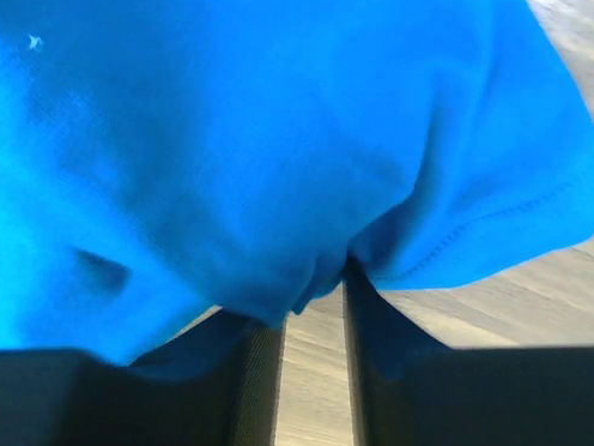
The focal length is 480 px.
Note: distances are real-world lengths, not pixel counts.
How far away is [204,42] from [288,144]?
32mm

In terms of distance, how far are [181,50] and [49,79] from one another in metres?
0.033

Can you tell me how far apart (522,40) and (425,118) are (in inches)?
1.09

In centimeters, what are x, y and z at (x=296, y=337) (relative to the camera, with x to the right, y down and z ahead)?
(0.0, 4.1, 17.4)

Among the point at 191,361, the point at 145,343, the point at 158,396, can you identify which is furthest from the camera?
the point at 145,343

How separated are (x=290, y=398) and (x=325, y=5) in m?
0.151

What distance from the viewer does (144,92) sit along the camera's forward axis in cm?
11.9

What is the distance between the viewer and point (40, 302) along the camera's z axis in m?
0.154

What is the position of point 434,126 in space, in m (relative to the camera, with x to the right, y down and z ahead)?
(0.034, -0.024, 0.115)

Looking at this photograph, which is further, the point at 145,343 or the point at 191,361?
the point at 145,343

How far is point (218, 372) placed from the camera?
2.76 inches

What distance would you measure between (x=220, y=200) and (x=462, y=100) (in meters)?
0.068

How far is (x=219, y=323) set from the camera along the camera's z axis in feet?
0.315

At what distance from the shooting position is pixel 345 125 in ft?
0.389

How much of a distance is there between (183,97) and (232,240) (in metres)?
0.040

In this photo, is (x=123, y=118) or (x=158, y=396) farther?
(x=123, y=118)

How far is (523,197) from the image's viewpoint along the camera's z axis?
0.122 m

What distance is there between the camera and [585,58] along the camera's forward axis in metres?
0.107

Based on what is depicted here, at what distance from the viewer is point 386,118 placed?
0.116 m

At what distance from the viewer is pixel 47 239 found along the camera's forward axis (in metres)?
0.142

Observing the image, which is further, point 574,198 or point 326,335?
point 326,335

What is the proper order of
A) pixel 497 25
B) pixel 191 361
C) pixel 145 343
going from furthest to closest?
pixel 145 343 > pixel 497 25 > pixel 191 361

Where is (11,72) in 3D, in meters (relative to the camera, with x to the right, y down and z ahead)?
(-0.068, -0.036, 0.115)
